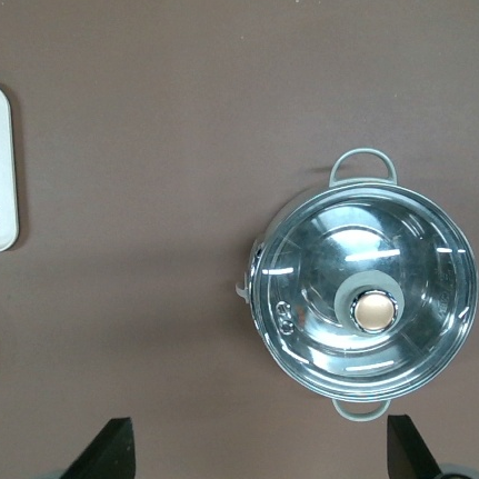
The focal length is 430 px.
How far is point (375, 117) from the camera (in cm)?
55.8
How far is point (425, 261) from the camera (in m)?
0.52
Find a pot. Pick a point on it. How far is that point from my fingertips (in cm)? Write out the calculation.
Where the fingertips would meet: at (261, 423), depth ≈ 16.4 cm
Pot: at (359, 290), depth ≈ 41.9 cm
Ahead = object depth - fingertip depth = 41.9 - 16.4 = 25.5 cm
Right of the fingertips ≈ 7.9 cm
Down from the fingertips ≈ -3.7 cm
Total distance = √(ahead² + right² + down²) = √(25.5² + 7.9² + (-3.7)²) = 27.0 cm
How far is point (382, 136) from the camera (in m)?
0.56
